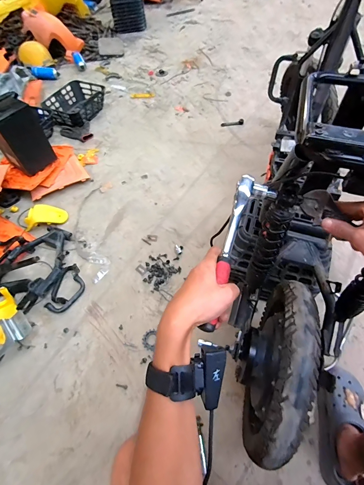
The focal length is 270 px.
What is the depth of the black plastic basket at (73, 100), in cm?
157.3
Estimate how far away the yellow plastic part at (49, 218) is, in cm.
112.2
